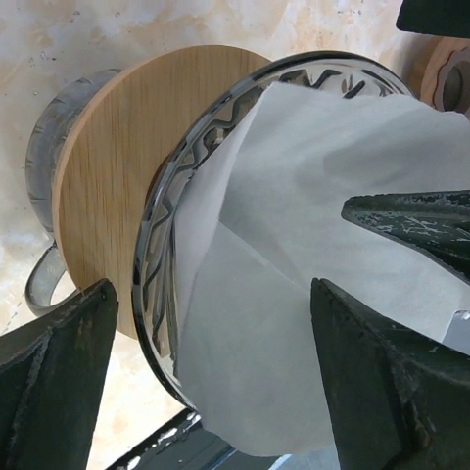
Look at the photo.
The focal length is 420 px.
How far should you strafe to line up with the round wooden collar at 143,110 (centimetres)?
left by 2.3 cm
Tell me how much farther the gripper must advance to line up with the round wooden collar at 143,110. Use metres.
0.042 m
